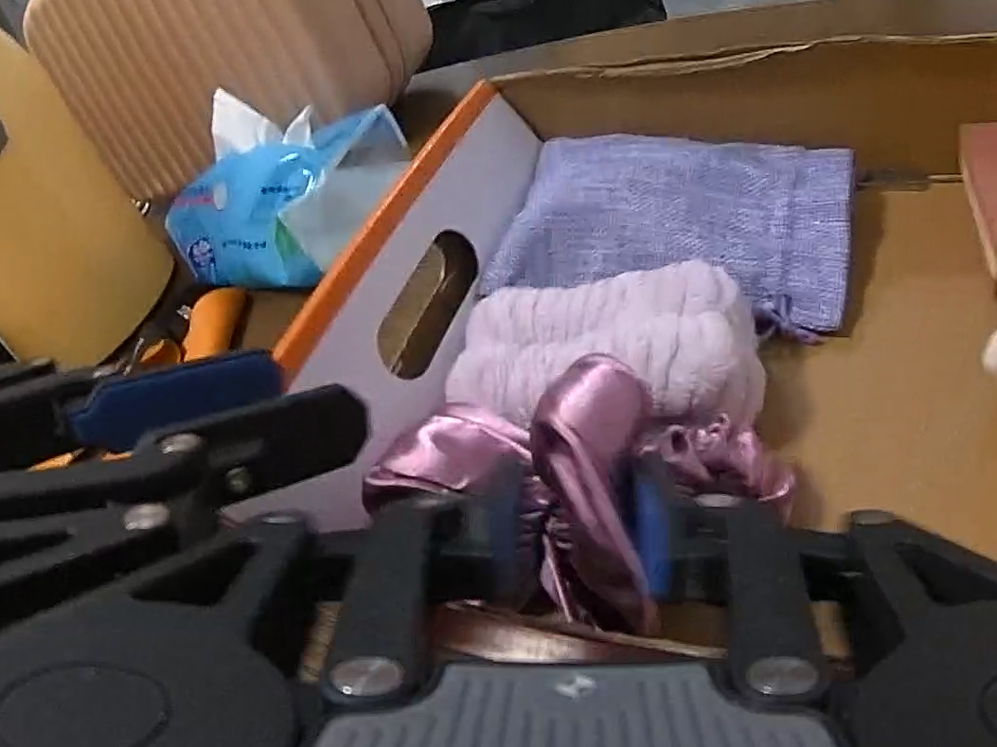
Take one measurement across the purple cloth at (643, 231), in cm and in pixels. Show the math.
Actual span ≈ 12.7 cm
Endpoints: (512, 223), (848, 245)
Span in pixels = √((848 − 512)² + (245 − 223)²) = 337 px
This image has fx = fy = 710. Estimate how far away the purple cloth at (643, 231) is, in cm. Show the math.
Distance from the camera = focal length × actual span / span in pixels = 710 × 12.7 / 337 = 26.8 cm
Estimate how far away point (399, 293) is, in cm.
24.4
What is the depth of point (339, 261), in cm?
22.8
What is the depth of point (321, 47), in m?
0.406
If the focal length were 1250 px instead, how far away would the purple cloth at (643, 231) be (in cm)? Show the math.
Distance from the camera = focal length × actual span / span in pixels = 1250 × 12.7 / 337 = 47.1 cm
